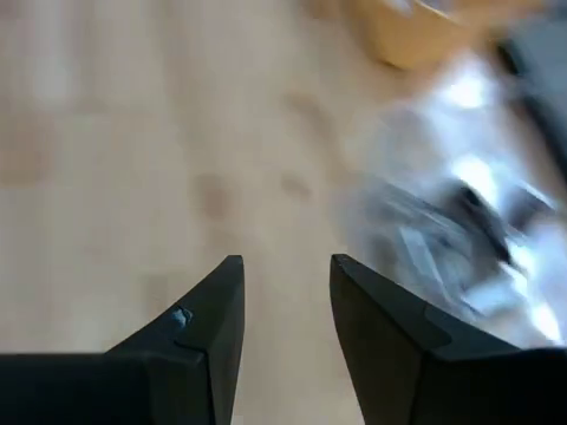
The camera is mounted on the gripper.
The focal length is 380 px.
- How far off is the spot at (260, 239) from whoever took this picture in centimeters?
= 28.2
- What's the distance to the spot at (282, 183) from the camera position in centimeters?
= 30.2
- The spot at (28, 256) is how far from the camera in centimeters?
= 23.3
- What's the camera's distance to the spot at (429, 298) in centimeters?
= 29.4
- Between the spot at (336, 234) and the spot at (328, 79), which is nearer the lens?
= spot at (336, 234)
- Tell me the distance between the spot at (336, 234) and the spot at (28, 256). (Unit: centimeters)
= 21.2
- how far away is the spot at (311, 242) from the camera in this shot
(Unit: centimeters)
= 29.3
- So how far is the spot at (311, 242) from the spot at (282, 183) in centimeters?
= 5.1
